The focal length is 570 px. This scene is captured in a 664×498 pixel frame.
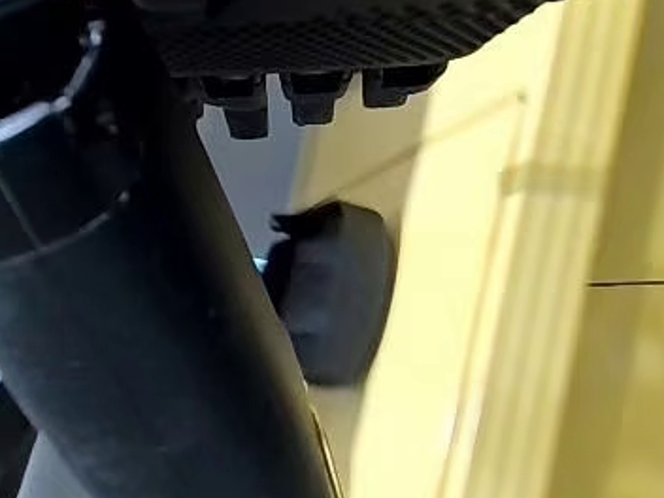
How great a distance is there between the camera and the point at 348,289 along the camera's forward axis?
39.4 cm

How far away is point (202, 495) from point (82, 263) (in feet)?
0.129

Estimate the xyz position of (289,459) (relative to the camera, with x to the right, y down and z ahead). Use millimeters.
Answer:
(-6, 31, 82)

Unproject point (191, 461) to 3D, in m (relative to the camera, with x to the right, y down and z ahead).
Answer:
(-0.019, 0.028, 0.072)

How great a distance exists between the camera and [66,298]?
56mm

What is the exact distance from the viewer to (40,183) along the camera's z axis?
5.1 centimetres

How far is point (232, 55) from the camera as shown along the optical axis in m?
0.073

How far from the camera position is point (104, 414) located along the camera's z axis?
0.065 m

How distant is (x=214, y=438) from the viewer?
0.238 feet

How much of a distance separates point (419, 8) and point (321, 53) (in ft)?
0.049

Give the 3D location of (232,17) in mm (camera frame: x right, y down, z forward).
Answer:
(-11, -25, 62)

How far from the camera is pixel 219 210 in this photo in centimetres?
6.9

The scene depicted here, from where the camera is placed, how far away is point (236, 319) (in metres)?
0.070

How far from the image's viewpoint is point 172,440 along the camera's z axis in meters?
0.070

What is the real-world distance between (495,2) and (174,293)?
4.7 centimetres

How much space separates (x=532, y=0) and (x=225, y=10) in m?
0.034
